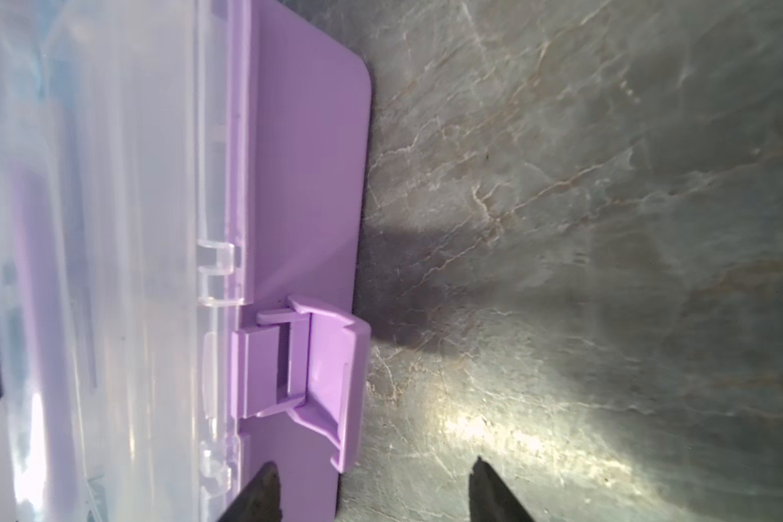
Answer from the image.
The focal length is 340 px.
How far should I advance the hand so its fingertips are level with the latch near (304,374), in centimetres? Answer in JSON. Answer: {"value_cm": 3.7}
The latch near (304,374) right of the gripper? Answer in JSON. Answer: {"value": false}
